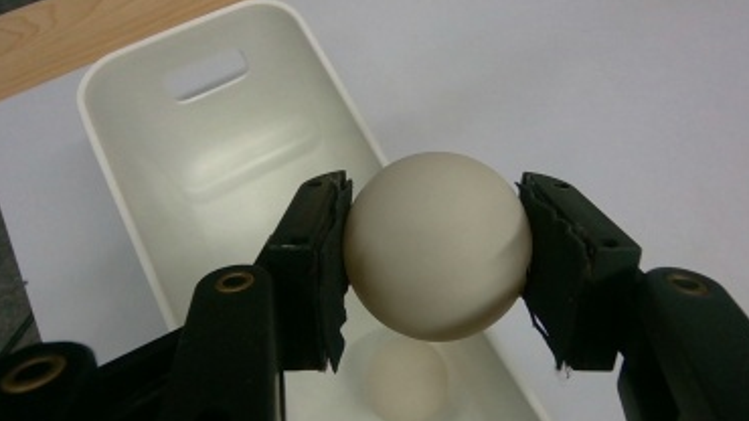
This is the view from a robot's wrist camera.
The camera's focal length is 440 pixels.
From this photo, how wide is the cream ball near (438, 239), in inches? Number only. 1.5
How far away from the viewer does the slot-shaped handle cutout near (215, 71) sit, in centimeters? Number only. 29.3
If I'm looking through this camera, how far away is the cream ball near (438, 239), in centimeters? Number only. 8.6
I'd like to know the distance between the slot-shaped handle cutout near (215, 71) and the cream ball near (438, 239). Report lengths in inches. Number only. 10.2
